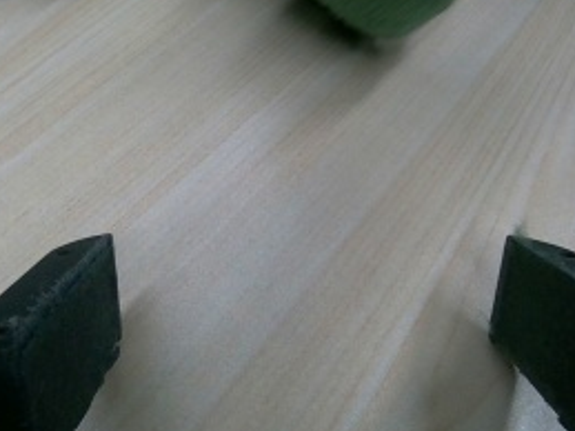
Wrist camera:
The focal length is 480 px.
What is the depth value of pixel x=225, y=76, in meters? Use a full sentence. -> The z-distance from the camera to pixel x=225, y=76 is 0.140 m.
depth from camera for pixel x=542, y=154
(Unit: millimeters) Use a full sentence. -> Seen from the camera, pixel x=542, y=154 lies at a depth of 131 mm.
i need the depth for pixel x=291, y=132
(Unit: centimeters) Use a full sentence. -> In this image, the depth of pixel x=291, y=132 is roughly 13.1 cm.
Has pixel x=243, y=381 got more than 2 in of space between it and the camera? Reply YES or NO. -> YES
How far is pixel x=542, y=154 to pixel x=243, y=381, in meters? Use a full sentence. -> The distance of pixel x=542, y=154 from pixel x=243, y=381 is about 0.097 m.
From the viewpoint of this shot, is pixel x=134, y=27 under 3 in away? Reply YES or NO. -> NO
